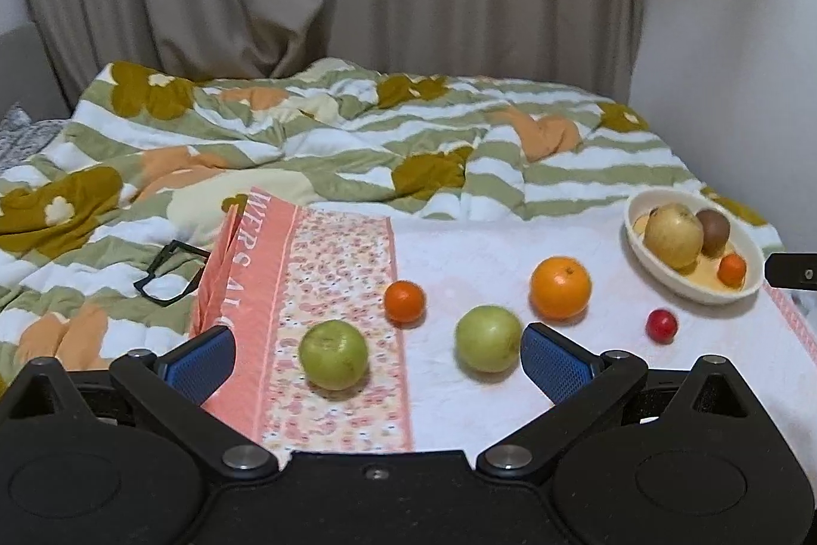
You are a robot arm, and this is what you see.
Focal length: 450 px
To bring the bowl near (688,283) to the horizontal middle of the image, push it to the left.
To sit at the horizontal centre of the frame, the big orange near (560,287) should move left.
Measured against the red fruit near (661,325), the pink towel near (497,252) falls to the left in the image.
In this photo, the way the mandarin must go, left or right, to reach the big orange near (560,287) is right.
